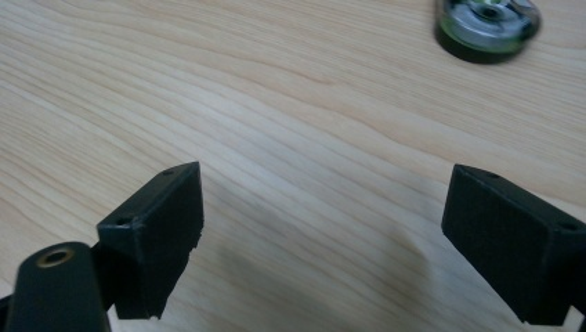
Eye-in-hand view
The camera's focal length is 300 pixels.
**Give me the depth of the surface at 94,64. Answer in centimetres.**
16.0 centimeters

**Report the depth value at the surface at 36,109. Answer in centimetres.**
14.5 centimeters

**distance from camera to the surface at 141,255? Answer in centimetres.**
6.2 centimeters

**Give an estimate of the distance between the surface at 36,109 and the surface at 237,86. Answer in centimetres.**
9.8 centimeters

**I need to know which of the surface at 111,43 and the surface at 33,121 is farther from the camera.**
The surface at 111,43

